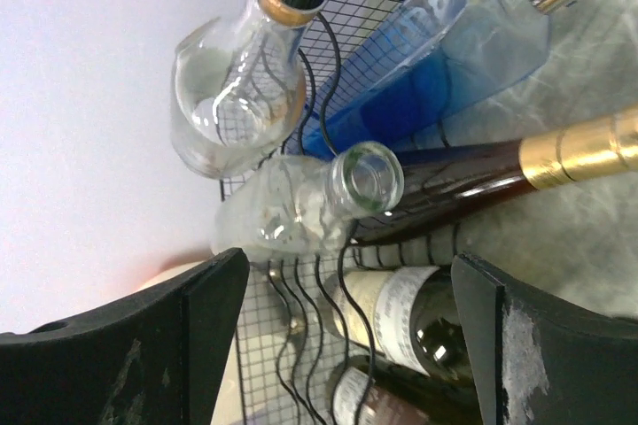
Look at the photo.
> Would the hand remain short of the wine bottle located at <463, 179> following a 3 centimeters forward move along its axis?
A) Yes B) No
A
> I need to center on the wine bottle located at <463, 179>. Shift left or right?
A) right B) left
A
